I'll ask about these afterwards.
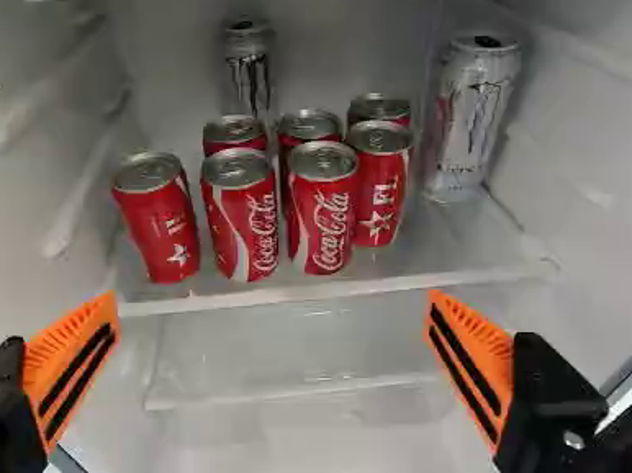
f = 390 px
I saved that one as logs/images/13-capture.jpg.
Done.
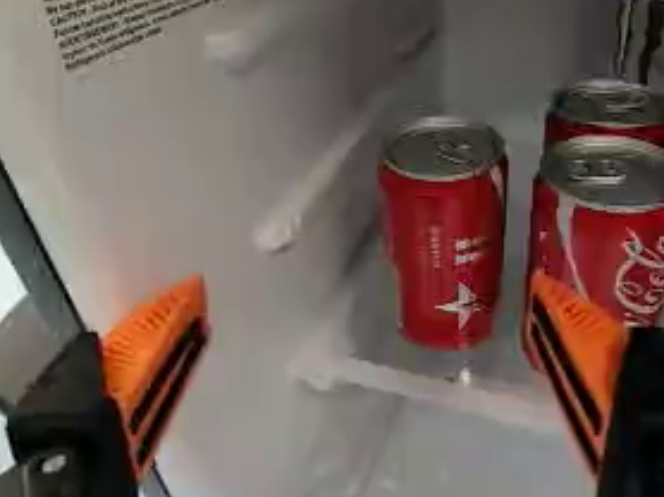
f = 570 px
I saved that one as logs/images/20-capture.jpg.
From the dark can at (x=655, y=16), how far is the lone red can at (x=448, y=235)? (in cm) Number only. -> 20.2
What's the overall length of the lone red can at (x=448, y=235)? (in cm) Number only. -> 10.8
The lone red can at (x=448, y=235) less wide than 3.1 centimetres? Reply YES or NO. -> NO.
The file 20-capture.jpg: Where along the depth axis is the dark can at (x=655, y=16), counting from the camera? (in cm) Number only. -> 32.9
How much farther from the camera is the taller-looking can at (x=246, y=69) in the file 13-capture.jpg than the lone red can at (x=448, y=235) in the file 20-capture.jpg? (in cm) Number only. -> 16.8
